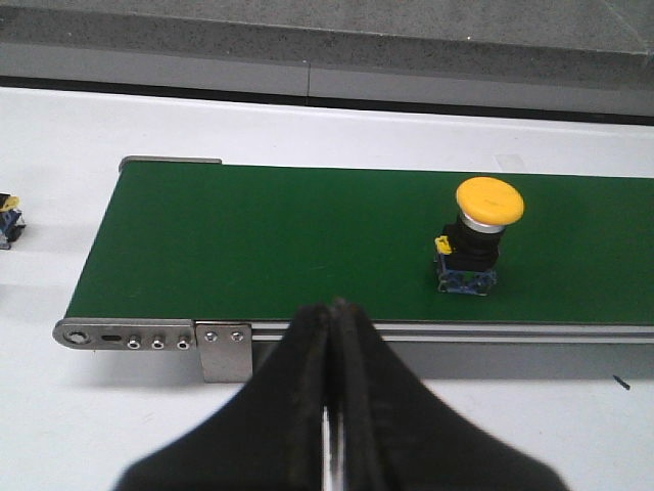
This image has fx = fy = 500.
Q: I'm curious how wide the yellow-capped button at (492, 202) is.
A: 4 centimeters
